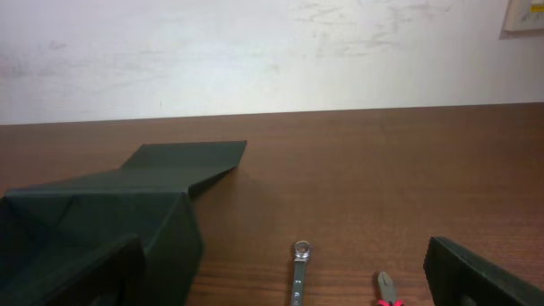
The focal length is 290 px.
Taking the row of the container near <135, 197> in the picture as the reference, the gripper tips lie below it.
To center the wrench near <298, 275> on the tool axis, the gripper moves 1.4 cm right and 17.5 cm down.
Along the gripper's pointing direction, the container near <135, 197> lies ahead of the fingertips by 18.1 cm.
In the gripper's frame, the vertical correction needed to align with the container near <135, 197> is 10.8 cm down.
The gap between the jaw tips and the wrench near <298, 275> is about 22.7 cm.
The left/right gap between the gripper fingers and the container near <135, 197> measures 15.8 cm left.
